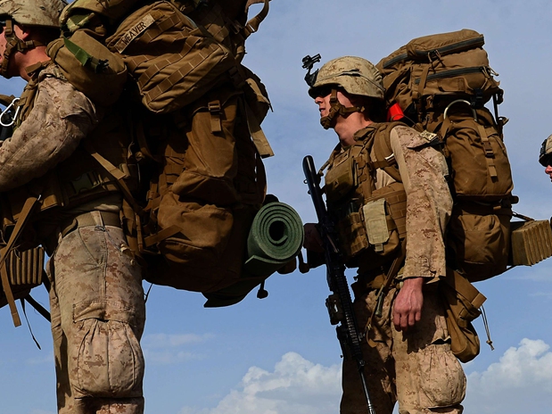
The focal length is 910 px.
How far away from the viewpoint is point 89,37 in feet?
16.8

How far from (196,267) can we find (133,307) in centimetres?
45

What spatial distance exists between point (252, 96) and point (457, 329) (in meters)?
2.12

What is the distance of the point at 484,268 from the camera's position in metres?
6.57

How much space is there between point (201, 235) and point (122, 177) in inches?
23.5

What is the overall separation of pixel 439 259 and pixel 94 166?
2347 millimetres

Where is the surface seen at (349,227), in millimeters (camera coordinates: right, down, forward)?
(534, 146, 6637)

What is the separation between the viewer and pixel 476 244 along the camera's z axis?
21.1ft

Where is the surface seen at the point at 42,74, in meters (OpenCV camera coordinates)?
(-1.37, -0.78, 5.30)

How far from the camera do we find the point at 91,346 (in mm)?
4866

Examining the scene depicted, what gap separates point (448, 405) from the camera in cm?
593

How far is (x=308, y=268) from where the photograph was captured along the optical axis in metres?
6.96

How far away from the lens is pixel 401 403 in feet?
20.0

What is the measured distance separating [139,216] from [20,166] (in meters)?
0.74

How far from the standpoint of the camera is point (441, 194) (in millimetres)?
6199

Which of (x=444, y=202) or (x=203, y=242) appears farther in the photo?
(x=444, y=202)

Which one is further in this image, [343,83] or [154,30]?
[343,83]

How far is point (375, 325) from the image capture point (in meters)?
6.47

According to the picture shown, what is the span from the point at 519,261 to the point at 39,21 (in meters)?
3.81

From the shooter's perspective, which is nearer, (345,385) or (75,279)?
(75,279)

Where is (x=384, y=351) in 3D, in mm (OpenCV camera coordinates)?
(770, 1019, 6461)
